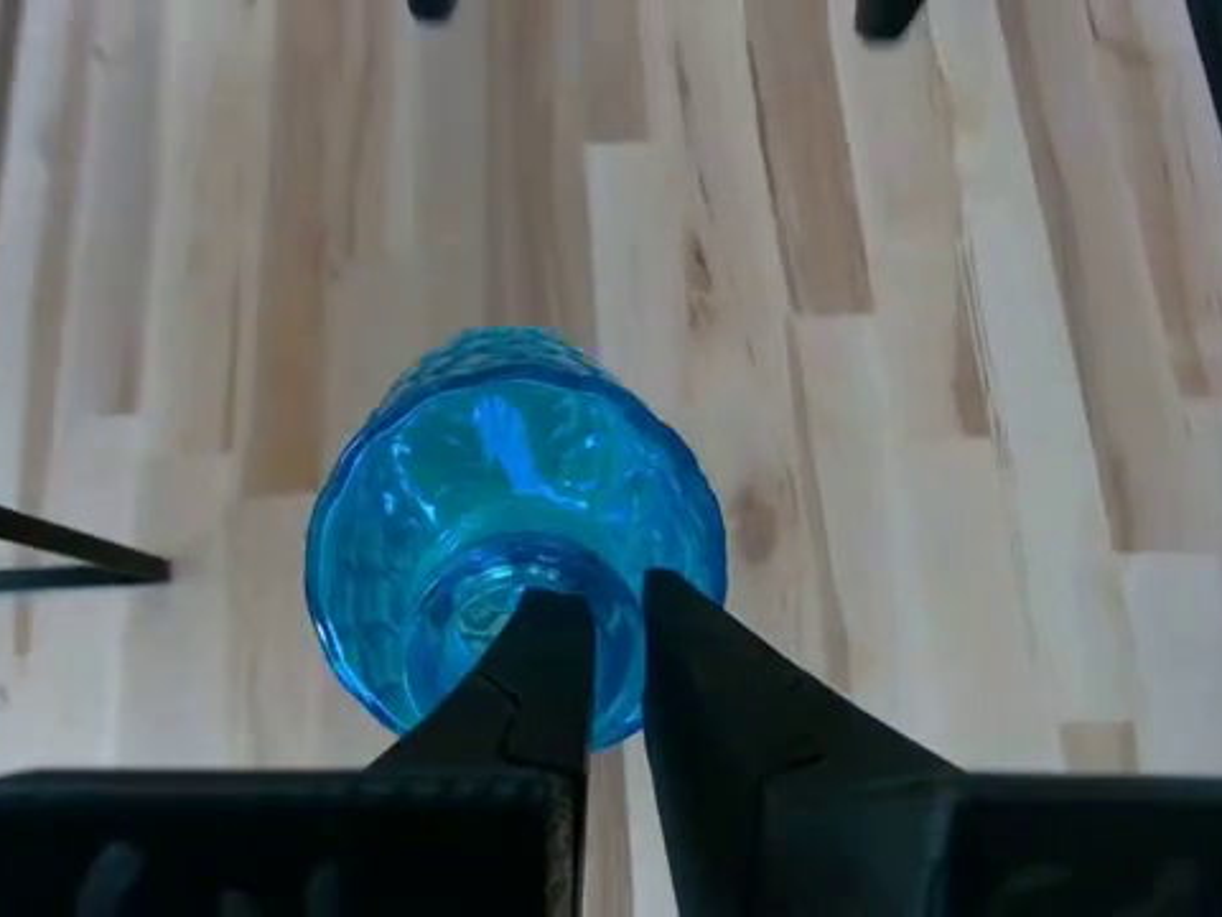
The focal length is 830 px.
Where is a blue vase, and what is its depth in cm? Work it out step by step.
Location: (518, 482)
Opposite edges: (385, 724), (637, 401)
Apparent size = √((637 - 385)² + (724 - 401)²) = 410 px
True size ≈ 5.9 cm
Depth = focal length × true size / apparent size = 830 × 5.9 / 410 = 11.9 cm
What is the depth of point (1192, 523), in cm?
36.1
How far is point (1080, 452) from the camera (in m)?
0.371
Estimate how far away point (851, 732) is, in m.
0.065
